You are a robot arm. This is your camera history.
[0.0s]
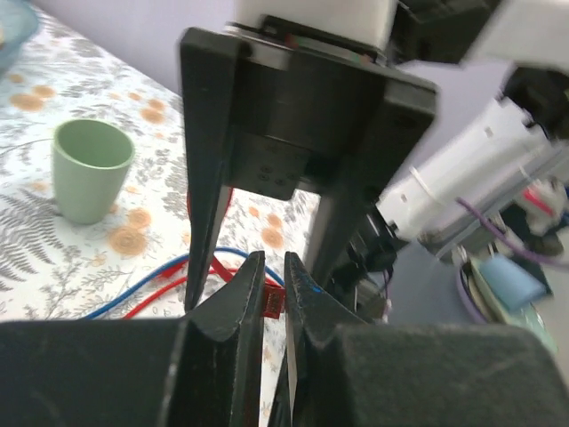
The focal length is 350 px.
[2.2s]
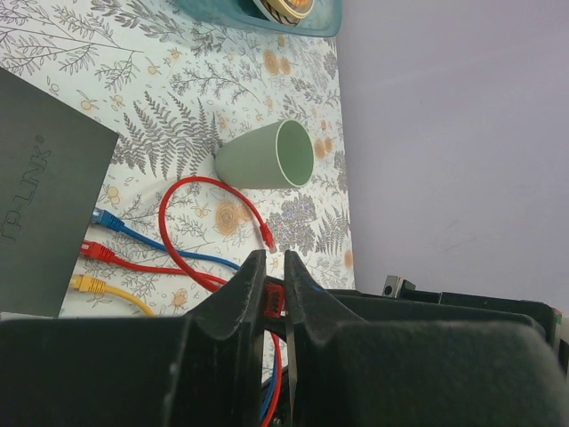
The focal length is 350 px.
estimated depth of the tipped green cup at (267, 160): 36.7 cm
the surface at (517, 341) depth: 3.3 cm
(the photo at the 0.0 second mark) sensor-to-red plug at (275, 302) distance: 14.4 cm
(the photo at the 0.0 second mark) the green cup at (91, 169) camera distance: 33.3 cm
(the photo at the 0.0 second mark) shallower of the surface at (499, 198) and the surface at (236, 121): the surface at (236, 121)
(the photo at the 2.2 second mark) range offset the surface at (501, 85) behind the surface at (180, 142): 22.2 cm
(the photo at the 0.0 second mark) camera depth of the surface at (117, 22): 68.1 cm
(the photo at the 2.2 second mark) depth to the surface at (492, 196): 63.1 cm
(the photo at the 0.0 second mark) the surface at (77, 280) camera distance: 36.2 cm
